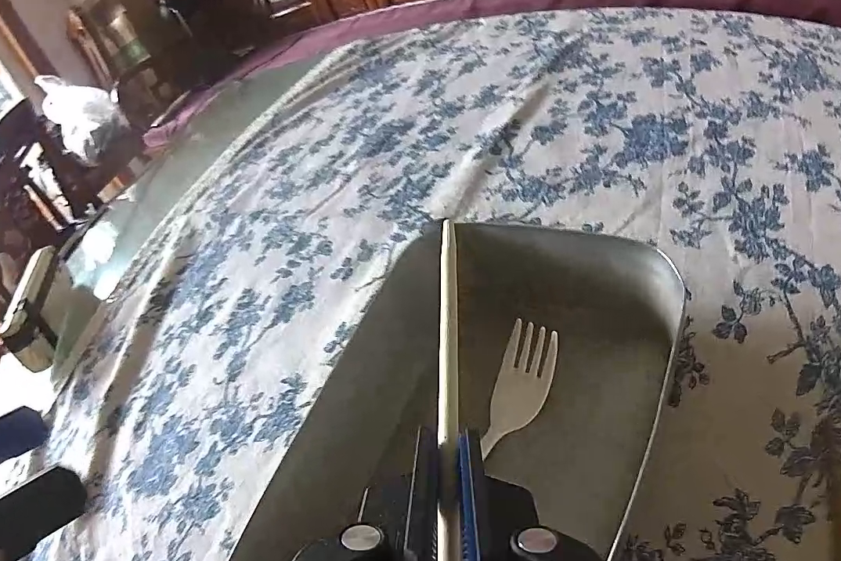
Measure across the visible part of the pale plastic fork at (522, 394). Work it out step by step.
Real size ≈ 2.4 cm
Opposite edges: (494, 386), (546, 402)
Apparent size = √((546 − 494)² + (402 − 386)²) = 54 px
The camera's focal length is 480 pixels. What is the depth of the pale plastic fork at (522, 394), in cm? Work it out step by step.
Distance from the camera = focal length × real size / apparent size = 480 × 2.4 / 54 = 21.3 cm
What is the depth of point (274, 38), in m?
1.42
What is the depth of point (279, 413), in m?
0.26
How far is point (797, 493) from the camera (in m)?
0.14
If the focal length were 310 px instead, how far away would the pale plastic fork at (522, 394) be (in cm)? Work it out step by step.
Distance from the camera = focal length × real size / apparent size = 310 × 2.4 / 54 = 13.8 cm
